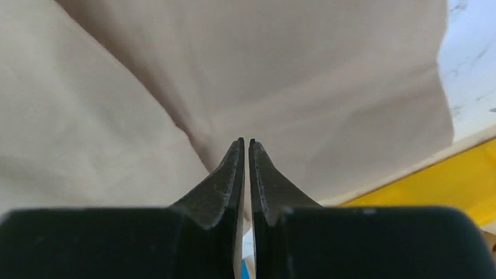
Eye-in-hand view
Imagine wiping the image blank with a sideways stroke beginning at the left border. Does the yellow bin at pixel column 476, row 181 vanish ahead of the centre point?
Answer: No.
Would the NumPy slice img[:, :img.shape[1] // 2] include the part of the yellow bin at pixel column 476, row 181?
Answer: No.
